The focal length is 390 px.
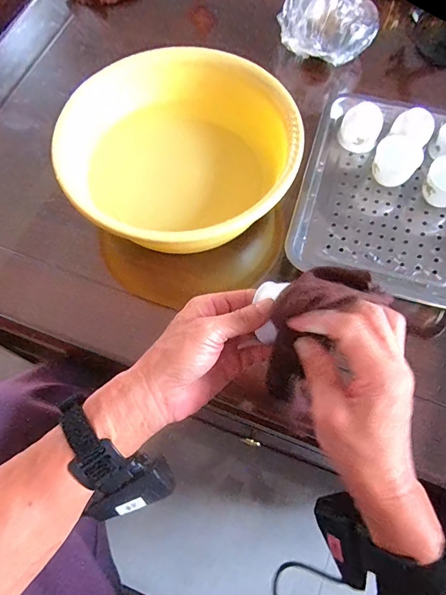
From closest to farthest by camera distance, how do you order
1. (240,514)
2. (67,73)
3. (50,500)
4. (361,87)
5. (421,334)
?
(50,500)
(421,334)
(67,73)
(361,87)
(240,514)

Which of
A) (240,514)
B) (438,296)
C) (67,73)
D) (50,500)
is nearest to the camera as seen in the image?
(50,500)

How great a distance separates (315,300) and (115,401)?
0.555ft

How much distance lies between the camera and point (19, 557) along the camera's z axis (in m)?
0.269

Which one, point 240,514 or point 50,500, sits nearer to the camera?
point 50,500

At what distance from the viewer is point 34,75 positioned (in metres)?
0.673

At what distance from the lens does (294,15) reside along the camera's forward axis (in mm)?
638

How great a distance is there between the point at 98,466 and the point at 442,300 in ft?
1.343

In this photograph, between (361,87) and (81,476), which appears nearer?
(81,476)

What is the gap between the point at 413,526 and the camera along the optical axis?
24.3cm

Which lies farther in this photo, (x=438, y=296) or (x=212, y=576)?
(x=212, y=576)

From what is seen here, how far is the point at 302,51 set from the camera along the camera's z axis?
650 millimetres

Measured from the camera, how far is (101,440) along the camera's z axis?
287 millimetres

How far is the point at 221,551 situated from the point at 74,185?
2.627ft

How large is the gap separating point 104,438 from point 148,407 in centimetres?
4.0

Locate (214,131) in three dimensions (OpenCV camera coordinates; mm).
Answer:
(-12, -221, 556)

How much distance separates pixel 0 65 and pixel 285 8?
0.462 metres

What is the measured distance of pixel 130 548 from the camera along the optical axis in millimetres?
816

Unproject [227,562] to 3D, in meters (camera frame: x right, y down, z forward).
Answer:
(0.010, 0.588, 0.807)

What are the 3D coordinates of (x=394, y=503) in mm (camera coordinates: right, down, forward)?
(115, 139, 249)

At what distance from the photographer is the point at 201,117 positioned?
0.552 metres

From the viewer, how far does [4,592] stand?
268mm

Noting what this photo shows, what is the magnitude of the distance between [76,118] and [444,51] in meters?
0.614
